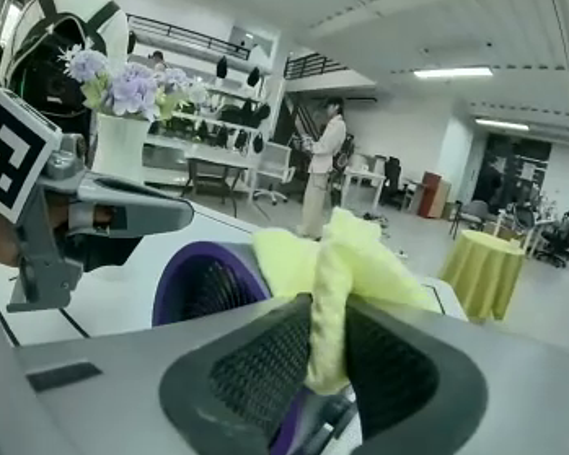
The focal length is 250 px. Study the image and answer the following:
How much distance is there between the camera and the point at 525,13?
1098 mm

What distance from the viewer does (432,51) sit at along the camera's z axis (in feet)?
8.66

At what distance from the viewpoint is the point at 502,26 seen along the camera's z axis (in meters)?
1.45

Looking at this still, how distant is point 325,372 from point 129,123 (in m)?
0.35

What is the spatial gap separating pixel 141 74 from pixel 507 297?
2.08 m

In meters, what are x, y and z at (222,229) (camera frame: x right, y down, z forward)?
(-0.158, 0.006, 0.637)

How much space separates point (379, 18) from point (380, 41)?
0.66 m

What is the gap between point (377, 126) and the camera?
494.9 cm

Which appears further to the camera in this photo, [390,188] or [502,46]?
[390,188]

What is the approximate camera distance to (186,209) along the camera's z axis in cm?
23.4

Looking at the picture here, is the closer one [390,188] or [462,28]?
[462,28]

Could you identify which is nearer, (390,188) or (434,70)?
(434,70)

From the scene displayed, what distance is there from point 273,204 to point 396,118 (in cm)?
343.1

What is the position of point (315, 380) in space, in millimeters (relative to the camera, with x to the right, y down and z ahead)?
(12, 74, 112)

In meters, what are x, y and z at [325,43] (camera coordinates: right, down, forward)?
(0.614, -3.139, 3.422)

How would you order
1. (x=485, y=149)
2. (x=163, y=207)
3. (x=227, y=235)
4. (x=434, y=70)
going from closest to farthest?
(x=163, y=207) → (x=227, y=235) → (x=434, y=70) → (x=485, y=149)

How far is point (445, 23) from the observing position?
6.217 ft

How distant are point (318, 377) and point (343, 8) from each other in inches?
148.39

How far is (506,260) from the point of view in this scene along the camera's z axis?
1243mm

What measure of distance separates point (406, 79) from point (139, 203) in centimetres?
522.5

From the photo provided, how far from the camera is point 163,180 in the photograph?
3164 millimetres

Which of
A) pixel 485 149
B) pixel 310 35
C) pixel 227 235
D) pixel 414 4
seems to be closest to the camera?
pixel 227 235

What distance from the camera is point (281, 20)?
305.1cm
